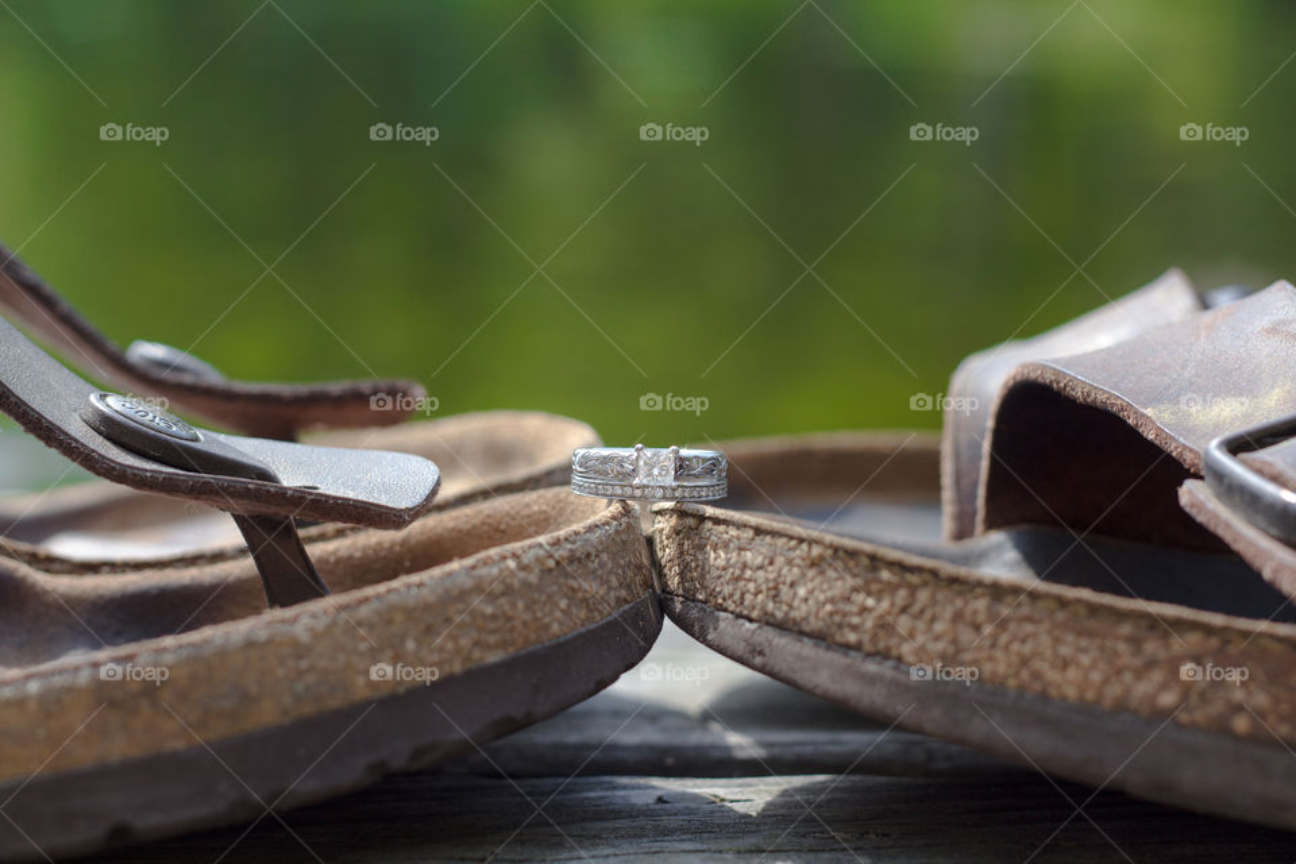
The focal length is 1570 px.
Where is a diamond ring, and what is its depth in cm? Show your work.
Location: (648, 473)
Opposite edges: (571, 470), (724, 475)
Apparent size = √((724 − 571)² + (475 − 470)²) = 153 px
True size ≈ 2.0 cm
Distance = focal length × true size / apparent size = 1570 × 2.0 / 153 = 20.5 cm
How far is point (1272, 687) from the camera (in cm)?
16.5
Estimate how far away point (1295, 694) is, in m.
0.16
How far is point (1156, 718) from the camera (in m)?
0.17
